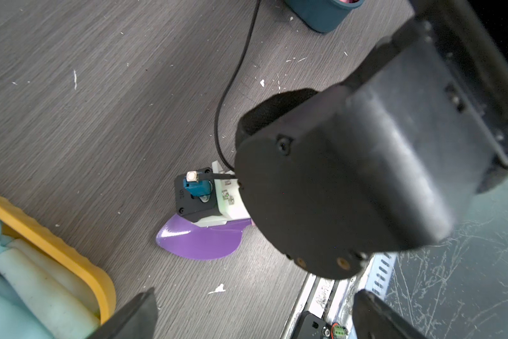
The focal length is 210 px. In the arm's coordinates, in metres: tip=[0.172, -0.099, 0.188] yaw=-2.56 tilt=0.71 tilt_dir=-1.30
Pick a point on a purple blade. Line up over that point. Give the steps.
Purple blade: pixel (201, 241)
Going straight down, the gripper lands at: (214, 259)
Gap right in the image ≈ -0.016 m
Gap up in the image ≈ 0.019 m
Image right, in the arm's axes = (cos(yaw), sin(yaw)) = (cos(-2.56), sin(-2.56)) = (-0.836, -0.549)
Image up, in the arm's axes = (-sin(yaw), cos(yaw)) = (0.549, -0.836)
Move = gap right · image right + gap up · image up = -0.016 · (-0.836, -0.549) + 0.019 · (0.549, -0.836) = (0.024, -0.007) m
Goal = tip + move = (0.172, -0.099) + (0.024, -0.007) = (0.196, -0.106) m
Distance to move = √(0.024² + (-0.007)²) = 0.025 m
Lined up already (within 0.02 m)? 0.025 ≥ 0.02, so no
